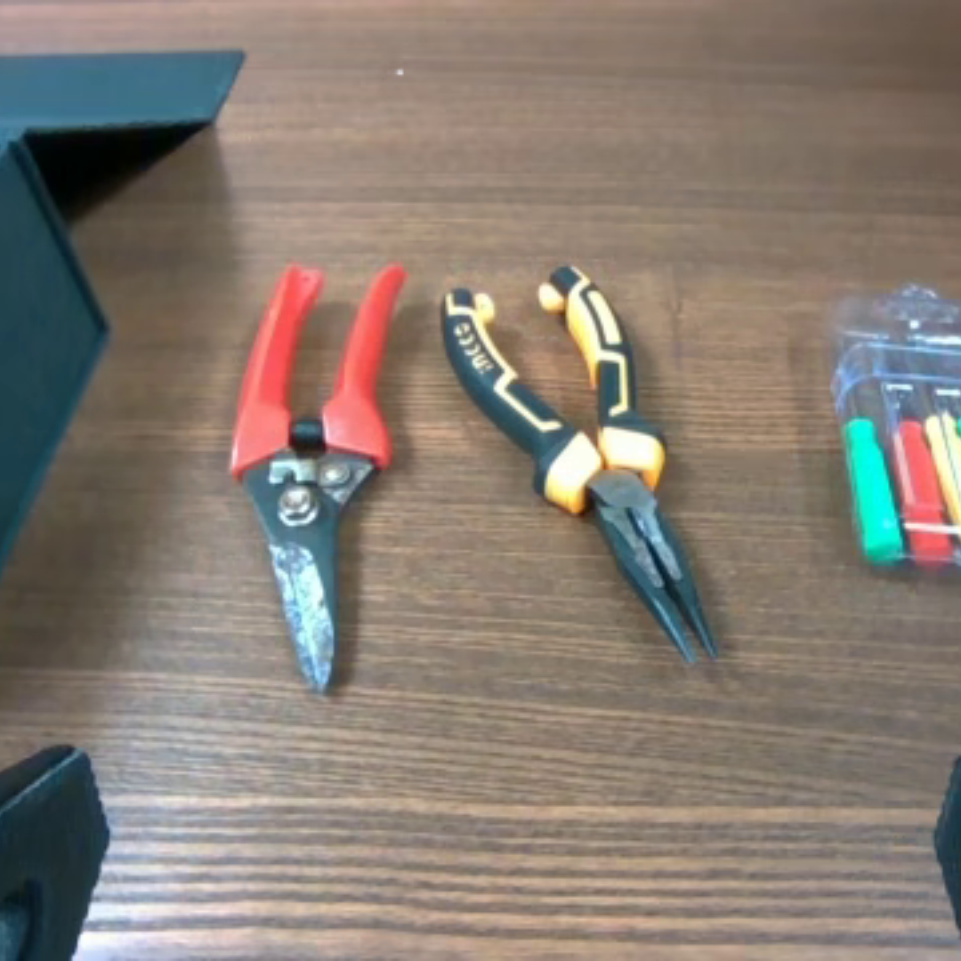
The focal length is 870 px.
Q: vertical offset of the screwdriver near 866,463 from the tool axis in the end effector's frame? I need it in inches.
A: Shift 1.5 in down.
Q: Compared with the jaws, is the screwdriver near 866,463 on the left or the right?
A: The answer is right.
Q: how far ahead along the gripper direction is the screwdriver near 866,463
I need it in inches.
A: Around 7.1 in to go.
